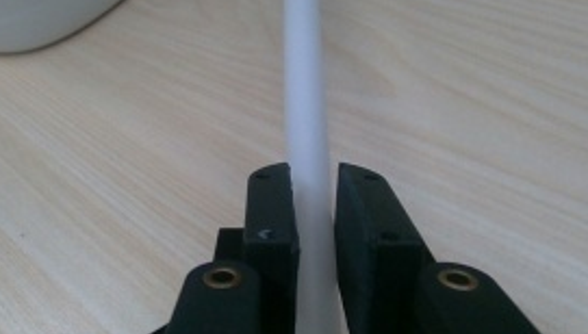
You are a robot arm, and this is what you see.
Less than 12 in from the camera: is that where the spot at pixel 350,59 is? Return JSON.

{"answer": true}

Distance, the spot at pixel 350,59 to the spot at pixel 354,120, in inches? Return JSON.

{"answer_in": 1.3}

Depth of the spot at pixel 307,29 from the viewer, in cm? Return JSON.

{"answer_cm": 11.7}

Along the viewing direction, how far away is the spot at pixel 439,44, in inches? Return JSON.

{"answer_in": 7.8}

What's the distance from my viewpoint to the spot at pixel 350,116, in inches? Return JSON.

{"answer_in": 7.2}

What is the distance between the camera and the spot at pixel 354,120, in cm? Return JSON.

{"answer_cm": 18.1}

